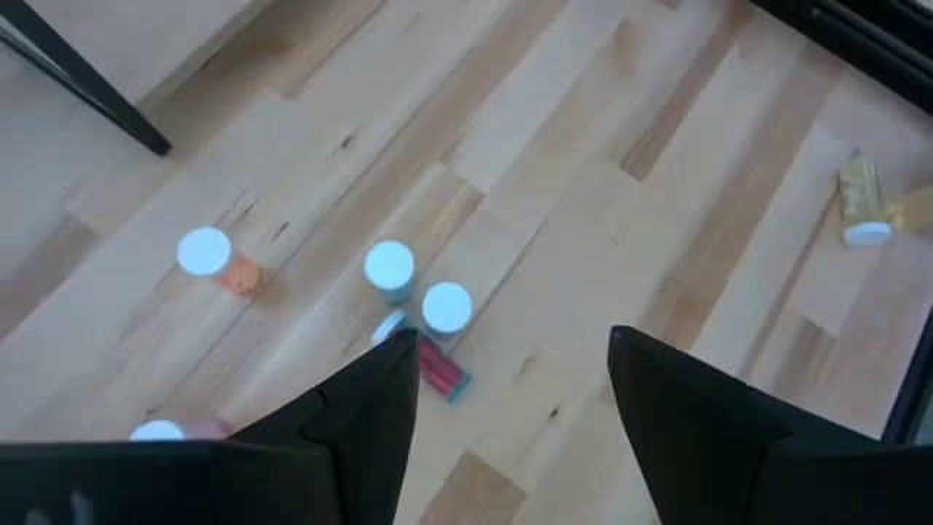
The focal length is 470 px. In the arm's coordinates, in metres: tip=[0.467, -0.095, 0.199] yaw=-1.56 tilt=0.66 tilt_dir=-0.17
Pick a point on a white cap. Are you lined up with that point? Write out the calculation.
White cap: at (206, 247)
Going straight down, the gripper lands at: (444, 389)
Gap right in the picture: about -0.130 m
Gap up in the picture: about 0.068 m
Picture right, in the arm's axes = (cos(yaw), sin(yaw)) = (cos(-1.56), sin(-1.56)) = (0.011, -1.000)
Picture up, in the arm's axes = (-sin(yaw), cos(yaw)) = (1.000, 0.011)
Move = gap right * picture right + gap up * picture up = -0.130 * (0.011, -1.000) + 0.068 * (1.000, 0.011) = (0.067, 0.131) m
Goal = tip + move = (0.467, -0.095) + (0.067, 0.131) = (0.534, 0.036) m
Length of the move = sqrt(0.067^2 + 0.131^2) = 0.147 m
Lined up (within 0.02 m)? 0.147 >= 0.02, so no
